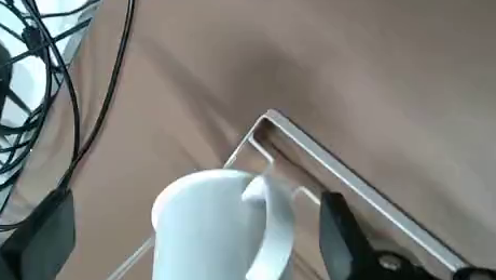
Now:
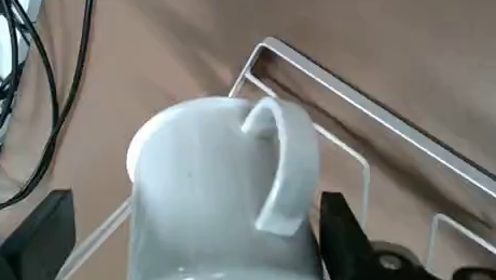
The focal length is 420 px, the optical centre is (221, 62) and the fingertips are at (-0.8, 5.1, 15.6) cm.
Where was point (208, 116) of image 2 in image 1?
[219, 187]
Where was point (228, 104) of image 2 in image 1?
[231, 176]
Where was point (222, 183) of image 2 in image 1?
[226, 244]
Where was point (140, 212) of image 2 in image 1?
[162, 258]
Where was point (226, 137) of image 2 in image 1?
[232, 207]
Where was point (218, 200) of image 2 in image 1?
[220, 255]
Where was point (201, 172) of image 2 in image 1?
[209, 231]
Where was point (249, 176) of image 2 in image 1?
[244, 237]
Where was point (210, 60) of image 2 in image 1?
[220, 121]
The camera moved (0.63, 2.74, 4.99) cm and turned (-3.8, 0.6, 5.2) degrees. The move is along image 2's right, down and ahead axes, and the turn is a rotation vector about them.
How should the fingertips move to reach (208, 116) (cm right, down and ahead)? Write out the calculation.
In image 1: (219, 187)
Lens distortion: small
Without the rotation = (219, 187) rotated by (3.8, -0.6, -5.2) degrees = (225, 157)
Parallax in y = 157 - 116 = 41 px
Pixels from centre = 157 - 62 = 95 px
Depth = (focal length * move down - pixels from centre * move ahead) / parallax = (420 * 2.74 - 95 * 4.99) / 41 = (1150.8 - 474.05) / 41 = 676.75 / 41 = 16.5 cm
Right of the camera = (x - centre x) * depth / focal length = (208 - 221) * 16.5 / 420 = -0.5 cm
Down from the camera = (y - centre y) * depth / focal length = (116 - 62) * 16.5 / 420 = 2.1 cm
From the fingertips = (right, down, depth) - fingertips = (-0.5, 2.1, 16.5) - (-0.8, 5.1, 15.6) = (0.3, -3.0, 0.9) cm
Would closing now pinch that exact spot? no
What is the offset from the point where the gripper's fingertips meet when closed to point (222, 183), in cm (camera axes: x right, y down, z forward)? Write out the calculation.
In image 1: (226, 244)
Lens distortion: small
Without the rotation = (226, 244) rotated by (3.8, -0.6, -5.2) degrees = (236, 211)
Parallax in y = 211 - 183 = 28 px
Pixels from centre = 211 - 62 = 149 px
Depth = (focal length * move down - pixels from centre * move ahead) / parallax = (420 * 2.74 - 149 * 4.99) / 28 = (1150.8 - 743.51) / 28 = 407.29 / 28 = 14.5 cm
Right of the camera = (x - centre x) * depth / focal length = (222 - 221) * 14.5 / 420 = 0.0 cm
Down from the camera = (y - centre y) * depth / focal length = (183 - 62) * 14.5 / 420 = 4.2 cm
From the fingertips = (right, down, depth) - fingertips = (0.0, 4.2, 14.5) - (-0.8, 5.1, 15.6) = (0.8, -0.9, -1.1) cm
Would closing now pinch that exact spot? maybe
